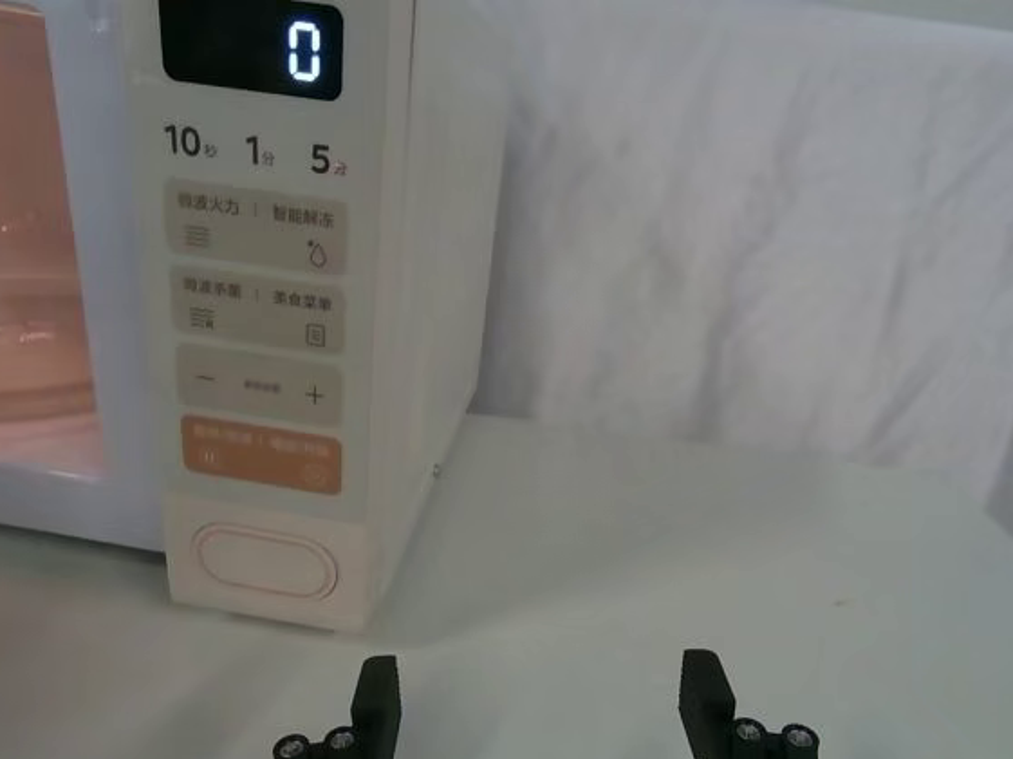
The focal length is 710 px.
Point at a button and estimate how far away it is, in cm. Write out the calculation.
Position in the image: (268, 562)
Edges: (194, 547), (335, 576)
Span in the image = √((335 - 194)² + (576 - 547)²) = 144 px
Real span ≈ 5.6 cm
Depth = focal length · real span / span in the image = 710 · 5.6 / 144 = 27.6 cm
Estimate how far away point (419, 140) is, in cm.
22.6
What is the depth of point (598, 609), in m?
0.34
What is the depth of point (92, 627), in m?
0.28
